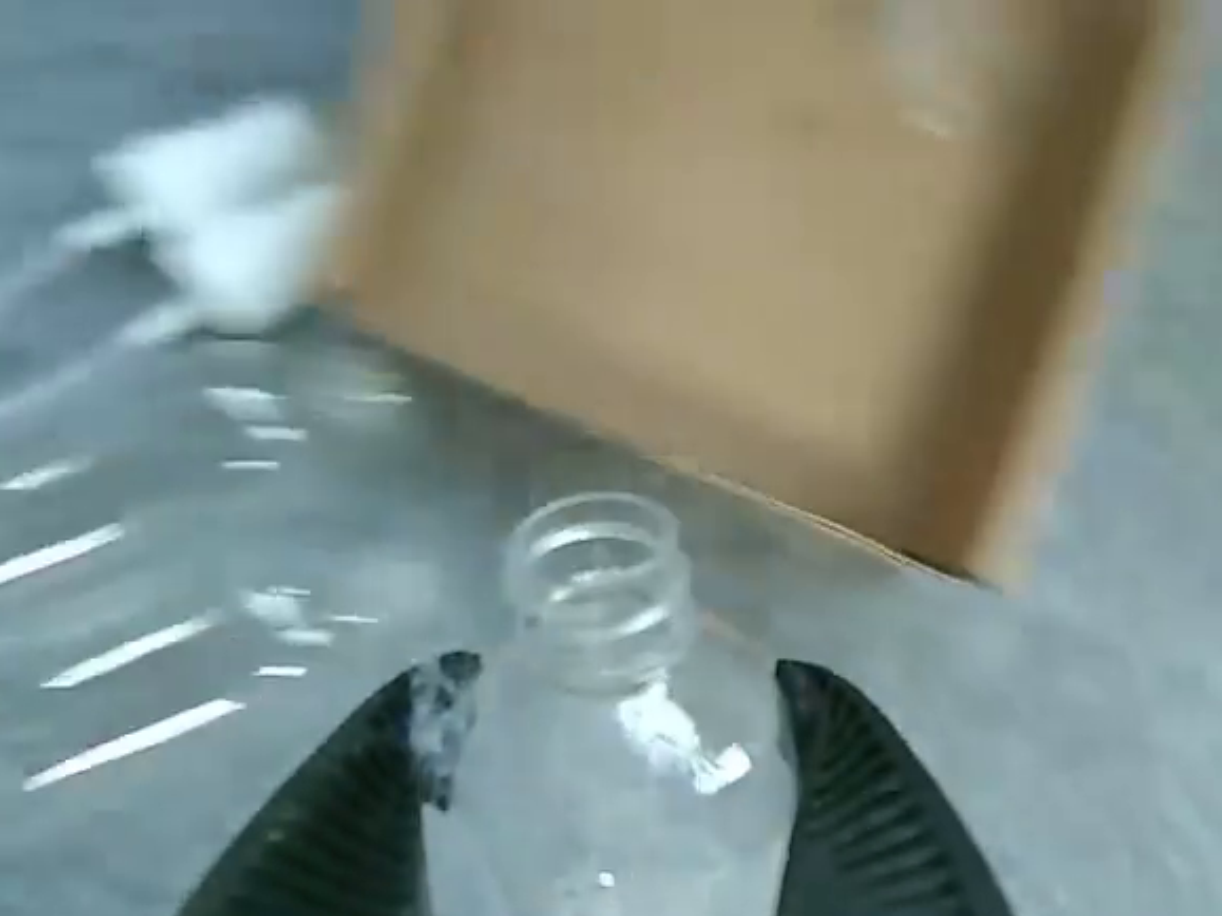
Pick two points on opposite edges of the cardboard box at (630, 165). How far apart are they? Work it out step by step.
Real span ≈ 15.6 cm
Endpoints: (363, 90), (1100, 299)
Span in the image = √((1100 - 363)² + (299 - 90)²) = 766 px
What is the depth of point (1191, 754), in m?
0.244
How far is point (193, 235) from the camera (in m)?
0.202
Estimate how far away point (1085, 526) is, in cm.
24.3
